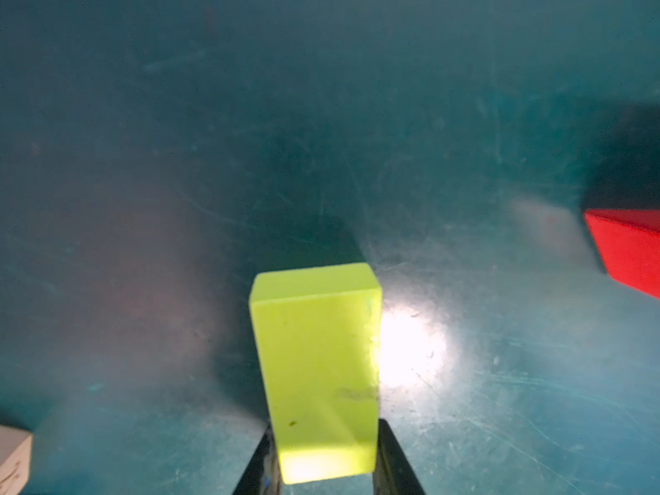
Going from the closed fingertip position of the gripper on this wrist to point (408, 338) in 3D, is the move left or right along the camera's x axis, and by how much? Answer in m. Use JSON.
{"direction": "right", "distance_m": 0.023}

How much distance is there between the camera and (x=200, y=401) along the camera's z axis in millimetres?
84

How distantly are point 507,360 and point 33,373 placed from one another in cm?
14.0

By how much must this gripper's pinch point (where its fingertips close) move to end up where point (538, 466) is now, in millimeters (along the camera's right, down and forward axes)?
(86, 31, 18)

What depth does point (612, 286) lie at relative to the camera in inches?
3.12

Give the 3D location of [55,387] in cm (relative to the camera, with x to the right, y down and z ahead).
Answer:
(-7.9, 3.8, 7.9)

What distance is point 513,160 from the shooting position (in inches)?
2.54

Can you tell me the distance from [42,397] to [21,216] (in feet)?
0.175

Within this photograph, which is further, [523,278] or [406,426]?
[406,426]

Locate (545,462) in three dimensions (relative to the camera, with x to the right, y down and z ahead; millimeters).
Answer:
(88, 82, 111)

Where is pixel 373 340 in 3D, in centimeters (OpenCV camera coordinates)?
(1.0, 2.0, 6.2)

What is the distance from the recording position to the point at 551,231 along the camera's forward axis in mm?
71

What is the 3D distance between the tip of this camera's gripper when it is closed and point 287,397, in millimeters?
35

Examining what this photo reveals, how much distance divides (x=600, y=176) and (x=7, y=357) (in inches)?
6.26

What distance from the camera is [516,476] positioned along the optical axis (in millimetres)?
113

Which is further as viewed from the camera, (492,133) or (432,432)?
(432,432)

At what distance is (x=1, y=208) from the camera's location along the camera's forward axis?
0.197 ft

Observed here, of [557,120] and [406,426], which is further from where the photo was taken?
[406,426]

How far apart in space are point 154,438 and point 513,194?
126mm

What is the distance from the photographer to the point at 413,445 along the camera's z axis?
0.100m

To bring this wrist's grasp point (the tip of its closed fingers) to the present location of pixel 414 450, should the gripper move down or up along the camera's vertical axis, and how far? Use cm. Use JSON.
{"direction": "down", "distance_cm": 1.8}

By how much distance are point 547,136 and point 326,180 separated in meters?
0.051

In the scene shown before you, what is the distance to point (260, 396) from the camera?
8.6 cm

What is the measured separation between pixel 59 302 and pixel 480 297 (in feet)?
0.363

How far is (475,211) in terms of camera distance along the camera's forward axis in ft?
0.223
